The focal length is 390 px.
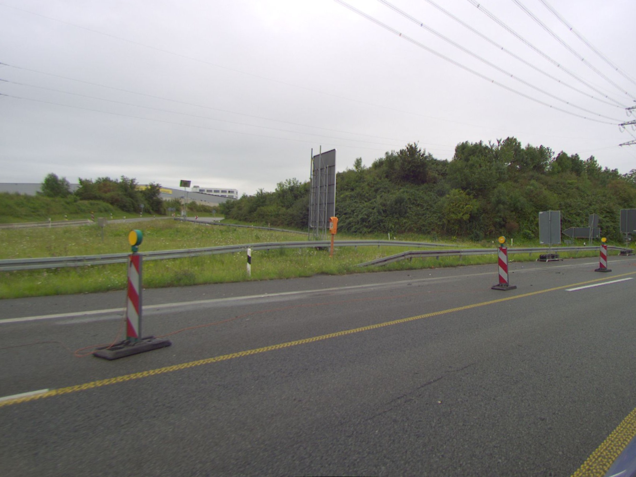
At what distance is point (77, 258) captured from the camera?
12560 mm

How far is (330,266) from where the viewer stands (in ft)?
48.7

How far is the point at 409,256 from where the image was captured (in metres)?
17.9

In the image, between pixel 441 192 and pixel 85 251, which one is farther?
pixel 441 192

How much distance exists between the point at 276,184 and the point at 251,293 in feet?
212

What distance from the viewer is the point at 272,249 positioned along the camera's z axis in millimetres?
19423

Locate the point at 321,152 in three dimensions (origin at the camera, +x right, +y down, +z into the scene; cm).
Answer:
(22, -480, 2286)

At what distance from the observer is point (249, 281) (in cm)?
1226

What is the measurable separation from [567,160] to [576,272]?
239ft

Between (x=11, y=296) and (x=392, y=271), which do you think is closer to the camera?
(x=11, y=296)

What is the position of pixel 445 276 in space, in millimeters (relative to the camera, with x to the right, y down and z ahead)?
(4450, 1284, 13539)

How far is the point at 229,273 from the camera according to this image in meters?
12.8

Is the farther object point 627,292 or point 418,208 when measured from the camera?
point 418,208

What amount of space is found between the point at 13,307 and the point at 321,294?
20.5 feet

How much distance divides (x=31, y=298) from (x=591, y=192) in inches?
3067

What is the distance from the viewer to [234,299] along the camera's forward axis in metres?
8.71

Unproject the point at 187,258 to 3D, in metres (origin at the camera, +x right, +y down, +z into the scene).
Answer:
(-4.89, 0.72, 15.10)

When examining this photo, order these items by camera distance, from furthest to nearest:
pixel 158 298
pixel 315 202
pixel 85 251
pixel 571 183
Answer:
pixel 571 183
pixel 315 202
pixel 85 251
pixel 158 298

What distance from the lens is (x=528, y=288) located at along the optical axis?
10604 mm

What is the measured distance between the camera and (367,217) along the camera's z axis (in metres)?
56.9

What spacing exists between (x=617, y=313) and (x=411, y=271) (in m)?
8.40

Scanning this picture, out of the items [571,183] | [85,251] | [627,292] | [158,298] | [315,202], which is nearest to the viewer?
[158,298]

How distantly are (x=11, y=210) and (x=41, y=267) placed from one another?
4885 centimetres
